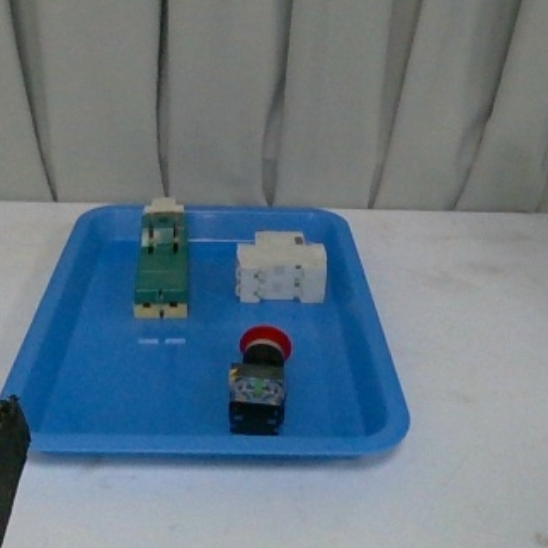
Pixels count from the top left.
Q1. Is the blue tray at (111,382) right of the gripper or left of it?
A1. That's left.

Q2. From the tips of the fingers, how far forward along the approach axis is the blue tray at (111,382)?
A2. Estimated 310 millimetres.

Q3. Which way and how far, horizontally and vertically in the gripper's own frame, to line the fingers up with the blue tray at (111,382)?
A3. Shift 94 millimetres to the left and 255 millimetres down.

